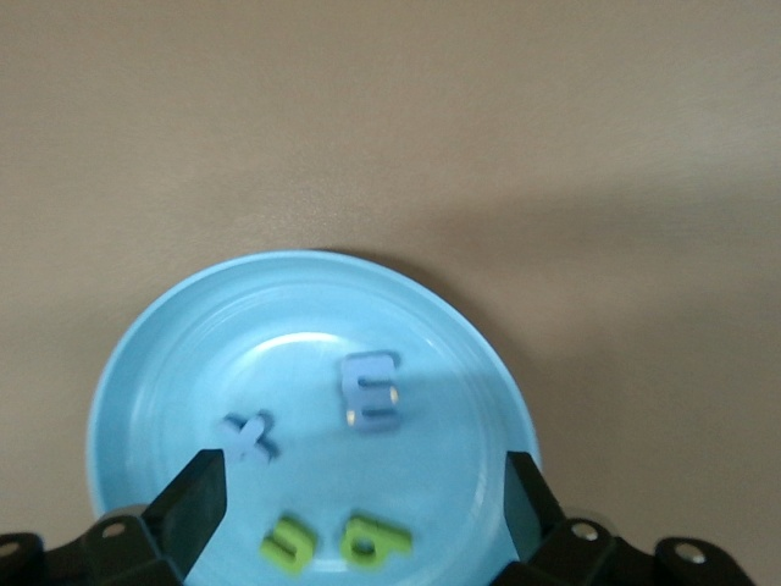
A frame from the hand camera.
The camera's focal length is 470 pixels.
Is the blue plate at <250, 336> positioned less than 20 centimetres from the arm's fingertips? True or false?
Answer: True.
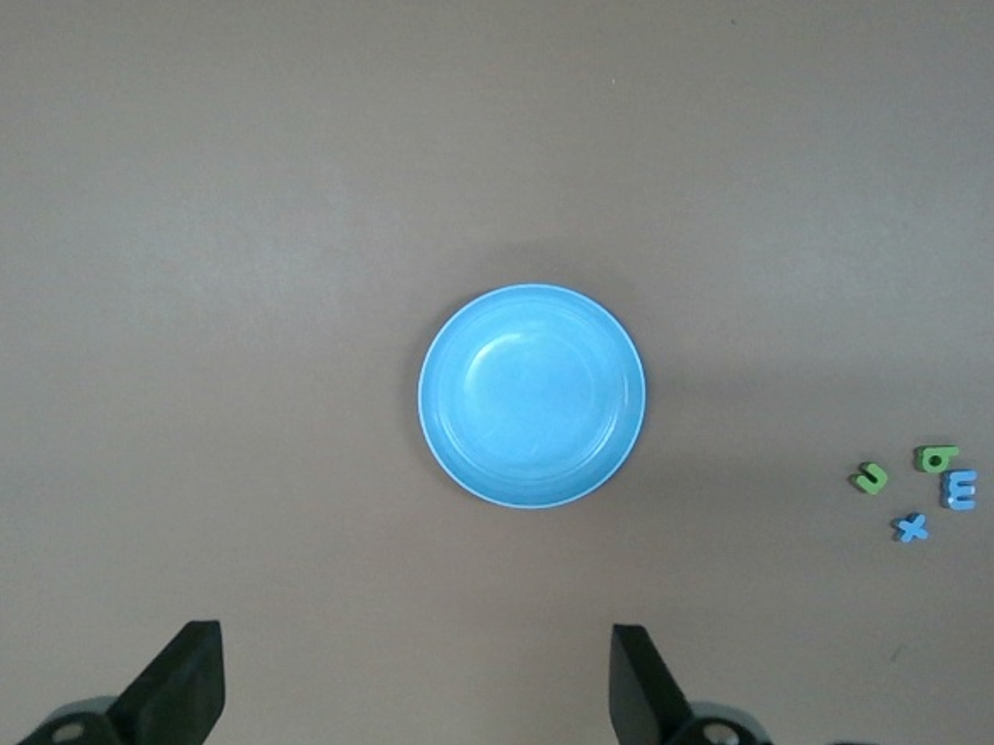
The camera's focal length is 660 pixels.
Is the blue plate at <532, 373> positioned less than 100 centimetres from the arm's fingertips? True or false?
Answer: True.
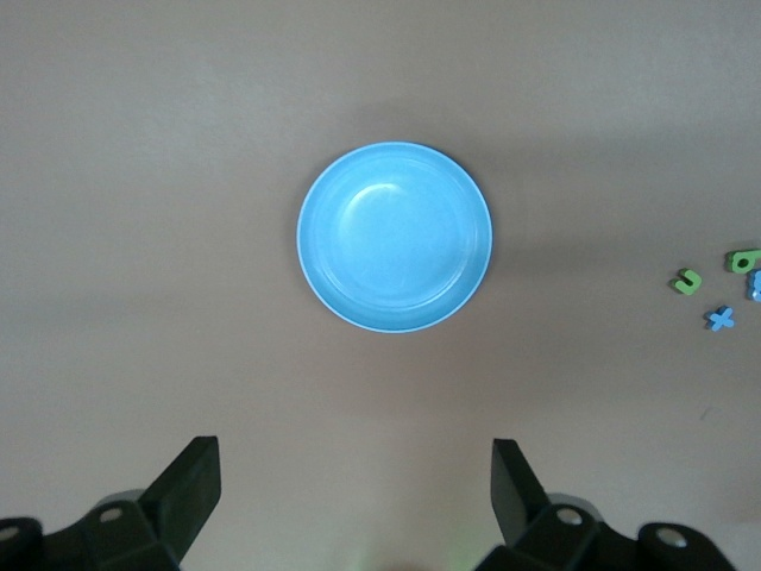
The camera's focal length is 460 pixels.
Is the blue plate at <395, 234> positioned less than 20 centimetres from the arm's fingertips? True or false?
Answer: False.
